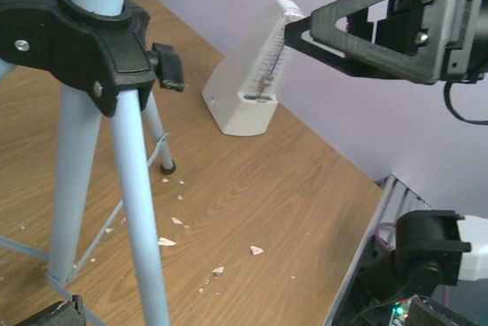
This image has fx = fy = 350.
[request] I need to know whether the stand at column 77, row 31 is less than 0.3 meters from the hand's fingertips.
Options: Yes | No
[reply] Yes
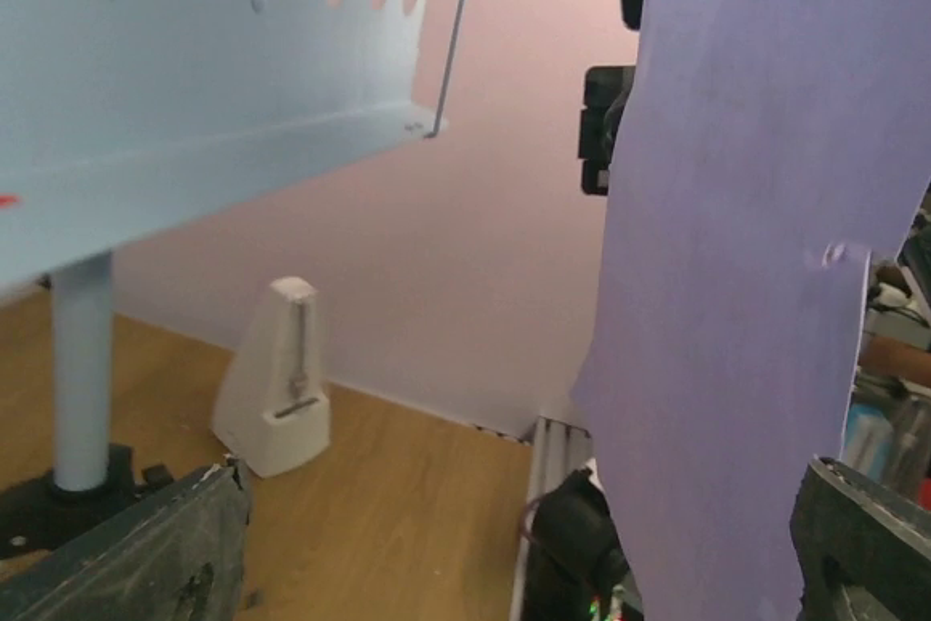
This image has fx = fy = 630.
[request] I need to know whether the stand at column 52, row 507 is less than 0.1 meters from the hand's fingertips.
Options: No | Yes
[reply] No
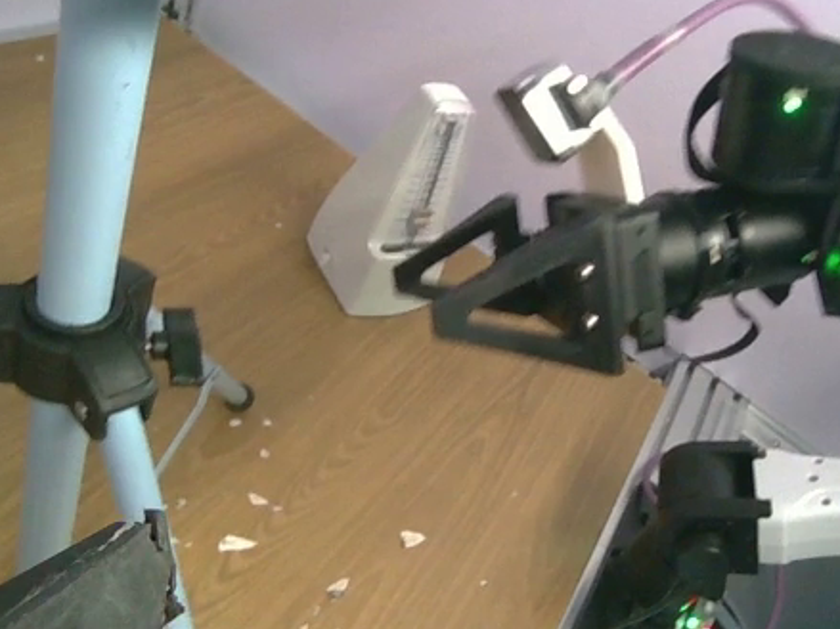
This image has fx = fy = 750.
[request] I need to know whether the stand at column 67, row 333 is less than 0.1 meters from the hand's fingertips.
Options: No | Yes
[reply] No
